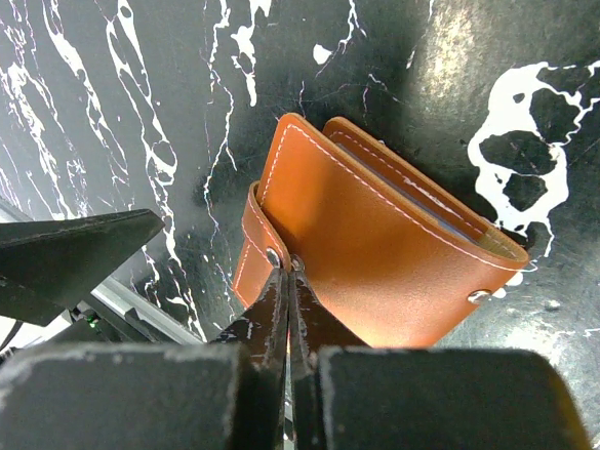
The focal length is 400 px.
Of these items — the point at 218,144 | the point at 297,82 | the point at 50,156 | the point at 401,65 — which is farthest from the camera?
the point at 50,156

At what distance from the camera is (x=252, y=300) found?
0.181 m

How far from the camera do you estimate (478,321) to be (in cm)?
13.2

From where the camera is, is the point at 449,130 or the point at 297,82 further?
the point at 297,82

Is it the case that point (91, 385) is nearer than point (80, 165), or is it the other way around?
point (91, 385)

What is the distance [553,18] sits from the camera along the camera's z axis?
86 mm

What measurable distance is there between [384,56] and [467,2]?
0.024 m

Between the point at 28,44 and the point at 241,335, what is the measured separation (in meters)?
0.239

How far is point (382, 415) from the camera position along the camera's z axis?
0.102 feet

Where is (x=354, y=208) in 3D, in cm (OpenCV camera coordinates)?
(1.6, -0.5, 11.9)

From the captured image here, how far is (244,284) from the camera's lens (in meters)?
0.181

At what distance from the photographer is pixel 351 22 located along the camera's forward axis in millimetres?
112

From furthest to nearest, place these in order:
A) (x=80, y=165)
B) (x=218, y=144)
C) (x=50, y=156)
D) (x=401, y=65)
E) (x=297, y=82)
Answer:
(x=50, y=156) > (x=80, y=165) > (x=218, y=144) > (x=297, y=82) > (x=401, y=65)

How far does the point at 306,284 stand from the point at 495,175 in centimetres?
6.3

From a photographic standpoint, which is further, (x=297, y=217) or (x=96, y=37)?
(x=96, y=37)

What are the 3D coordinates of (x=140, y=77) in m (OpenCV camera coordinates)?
(-0.072, -0.067, 0.180)

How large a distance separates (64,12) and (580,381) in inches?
10.21

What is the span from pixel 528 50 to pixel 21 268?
0.190 metres

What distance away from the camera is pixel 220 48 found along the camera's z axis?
5.69 inches

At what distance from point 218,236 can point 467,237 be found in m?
0.125

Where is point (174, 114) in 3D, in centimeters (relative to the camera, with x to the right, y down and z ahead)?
(-5.5, -4.9, 17.7)

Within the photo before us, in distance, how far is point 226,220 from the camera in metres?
0.191

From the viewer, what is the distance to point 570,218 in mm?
101
